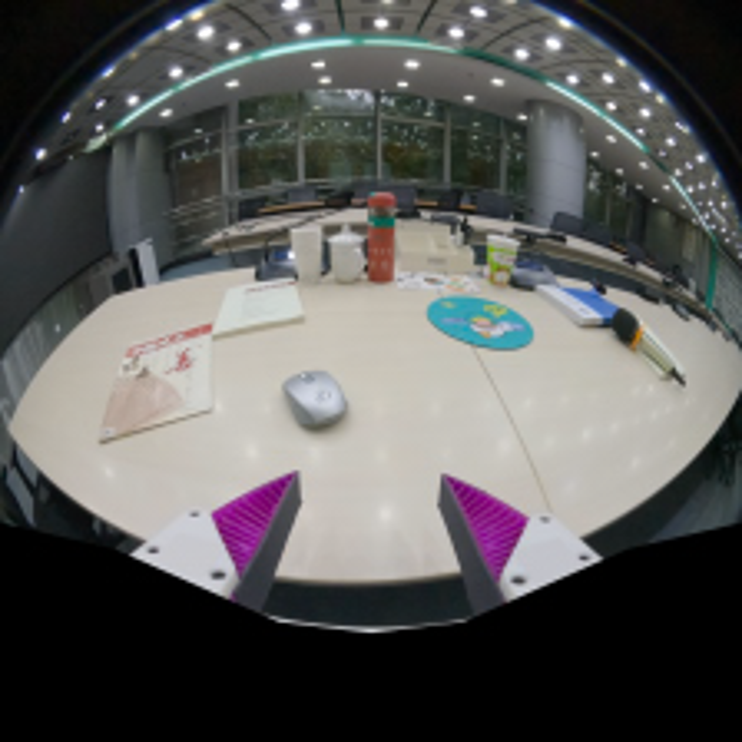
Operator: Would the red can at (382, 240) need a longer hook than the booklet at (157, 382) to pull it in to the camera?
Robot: Yes.
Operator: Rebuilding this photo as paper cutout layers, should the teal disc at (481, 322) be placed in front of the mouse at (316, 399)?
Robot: No.
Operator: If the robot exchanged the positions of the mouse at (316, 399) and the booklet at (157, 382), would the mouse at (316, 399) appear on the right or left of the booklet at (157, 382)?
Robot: Left.
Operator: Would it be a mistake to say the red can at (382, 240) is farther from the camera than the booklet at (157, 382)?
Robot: No.
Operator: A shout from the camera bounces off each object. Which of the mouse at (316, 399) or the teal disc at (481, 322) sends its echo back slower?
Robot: The teal disc.
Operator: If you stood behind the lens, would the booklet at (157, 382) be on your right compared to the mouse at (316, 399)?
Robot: No.
